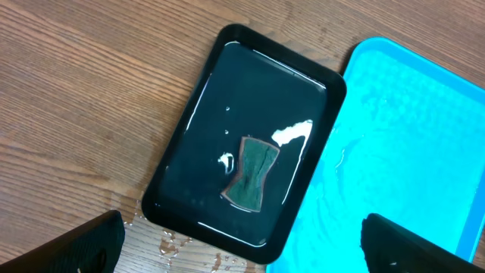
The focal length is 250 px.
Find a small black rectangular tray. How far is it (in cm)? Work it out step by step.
Position in the image: (226, 189)
Edges: (205, 241), (284, 47)
Apparent size = sqrt((284 - 205)**2 + (241 - 47)**2) = 209 px
Real size ~ 28.1 cm
Distance = focal length * real size / apparent size = 250 * 28.1 / 209 = 33.6 cm
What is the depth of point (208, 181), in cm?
33.9
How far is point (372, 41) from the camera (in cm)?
37.4
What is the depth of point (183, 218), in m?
0.334
